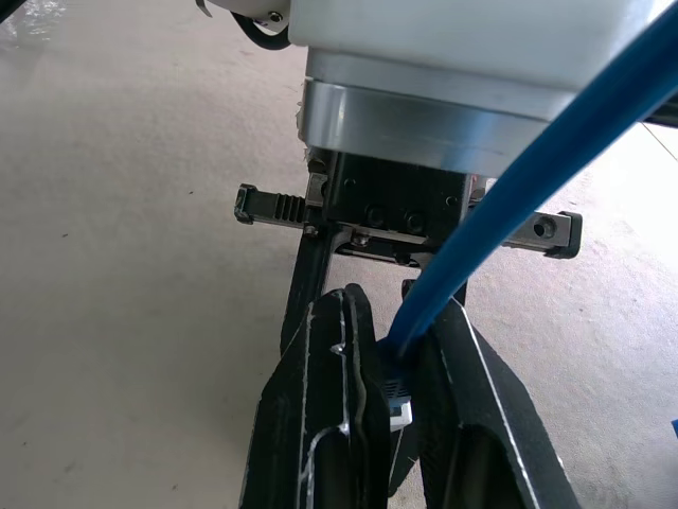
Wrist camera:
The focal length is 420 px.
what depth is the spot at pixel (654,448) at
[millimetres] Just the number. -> 139
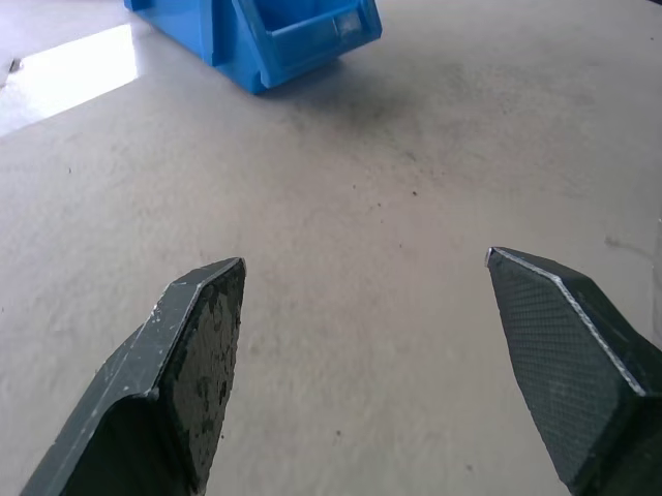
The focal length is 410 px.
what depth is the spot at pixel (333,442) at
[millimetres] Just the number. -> 149
